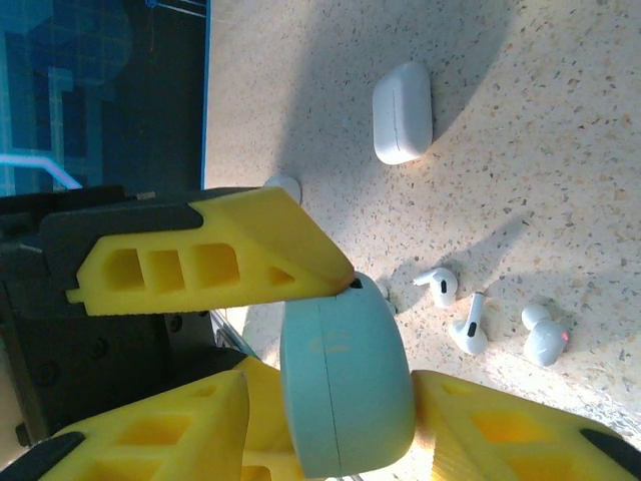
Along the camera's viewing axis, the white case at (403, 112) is 235 millimeters out.
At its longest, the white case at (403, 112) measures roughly 58 millimeters.
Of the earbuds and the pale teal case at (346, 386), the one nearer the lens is the pale teal case.
